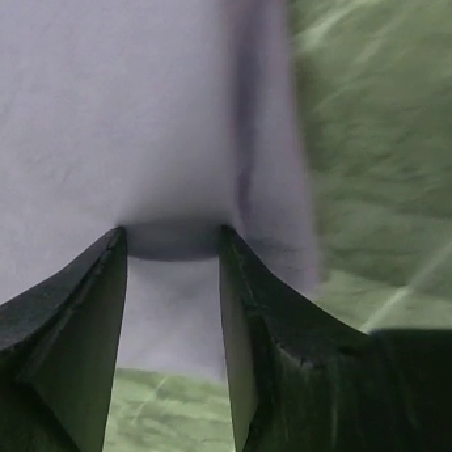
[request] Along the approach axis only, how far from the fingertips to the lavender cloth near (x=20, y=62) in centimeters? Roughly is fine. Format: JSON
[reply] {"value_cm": 3}
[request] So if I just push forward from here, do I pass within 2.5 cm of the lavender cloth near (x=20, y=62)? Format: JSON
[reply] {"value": false}
